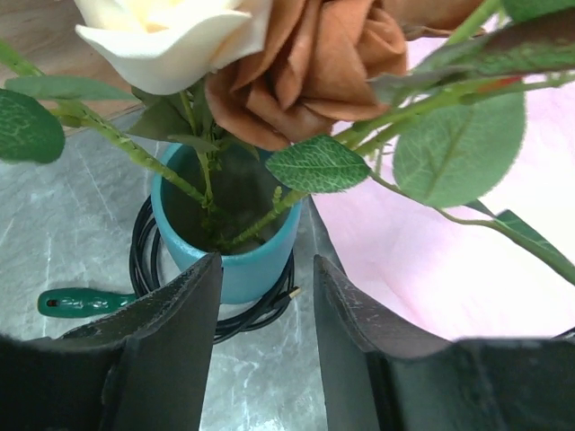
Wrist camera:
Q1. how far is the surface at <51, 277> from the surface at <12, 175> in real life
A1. 4.4 inches

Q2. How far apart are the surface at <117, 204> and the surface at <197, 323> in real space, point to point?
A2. 12.7 inches

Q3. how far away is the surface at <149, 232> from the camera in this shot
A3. 15.0 inches

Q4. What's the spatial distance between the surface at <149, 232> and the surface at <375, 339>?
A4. 13.5 inches

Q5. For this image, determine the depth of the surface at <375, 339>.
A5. 2.8 inches

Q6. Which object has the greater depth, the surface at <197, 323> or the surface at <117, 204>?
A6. the surface at <117, 204>

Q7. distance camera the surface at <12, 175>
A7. 14.8 inches

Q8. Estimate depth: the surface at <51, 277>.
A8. 14.2 inches

